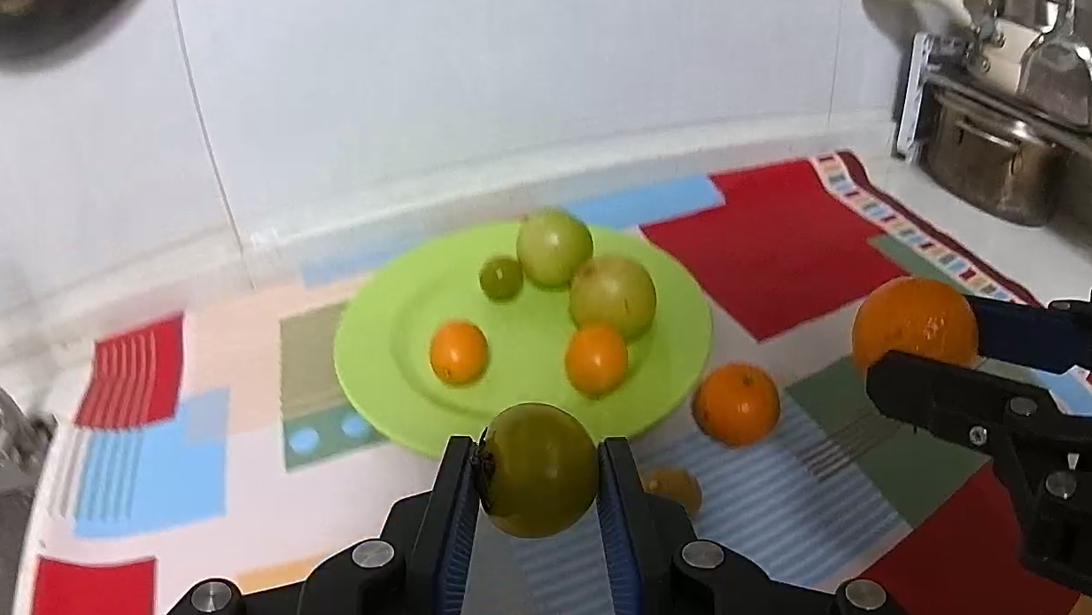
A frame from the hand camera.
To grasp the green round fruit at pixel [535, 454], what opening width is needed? about 0.024 m
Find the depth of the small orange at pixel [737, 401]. about 0.236 m
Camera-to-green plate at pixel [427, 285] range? about 0.356 m
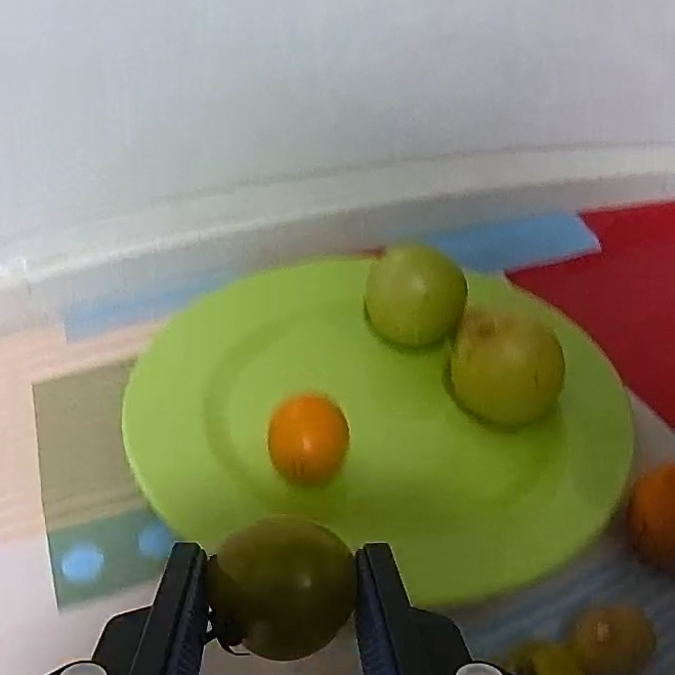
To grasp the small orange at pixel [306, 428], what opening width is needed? about 0.030 m
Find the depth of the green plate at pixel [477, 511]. about 0.224 m
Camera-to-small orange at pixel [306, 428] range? about 0.230 m
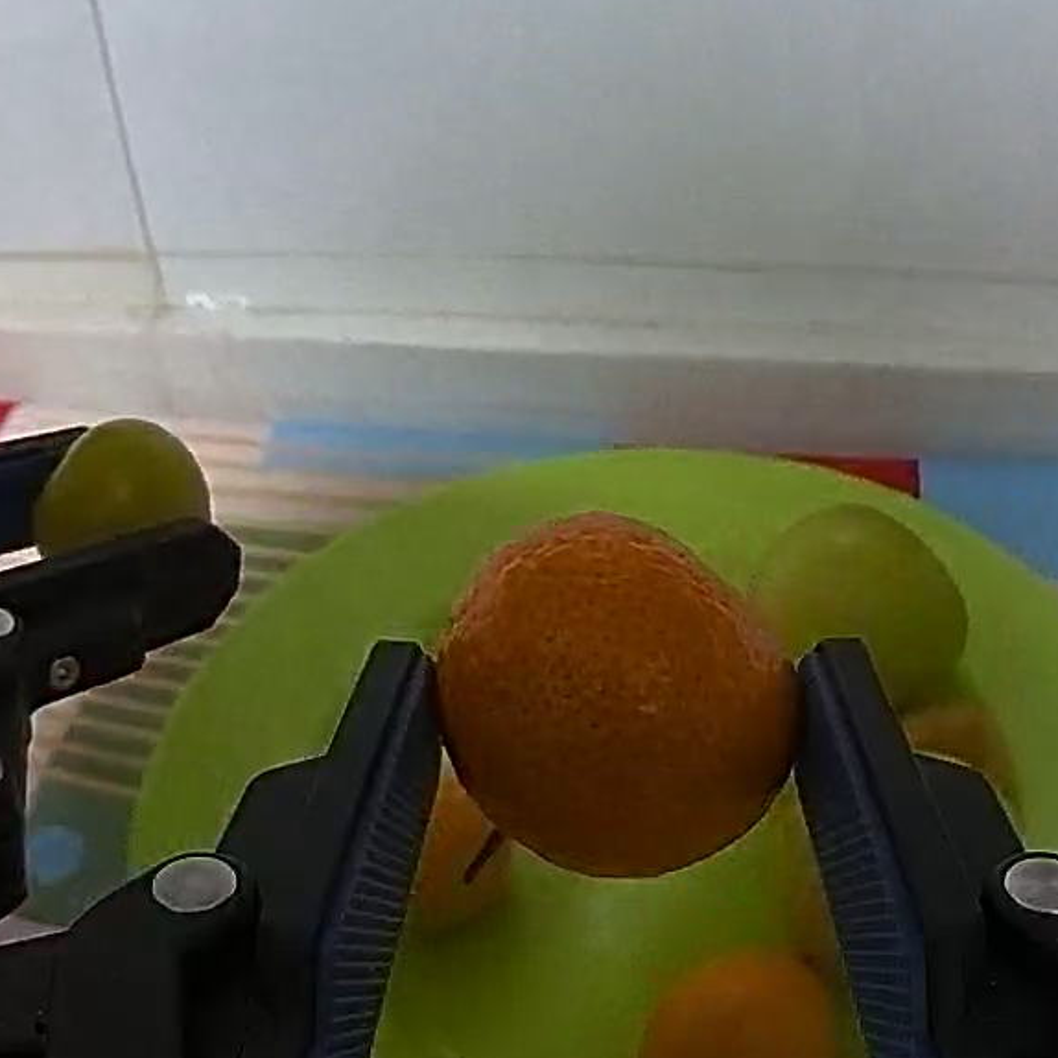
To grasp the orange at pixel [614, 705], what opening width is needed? about 0.036 m
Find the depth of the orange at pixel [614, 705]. about 0.100 m
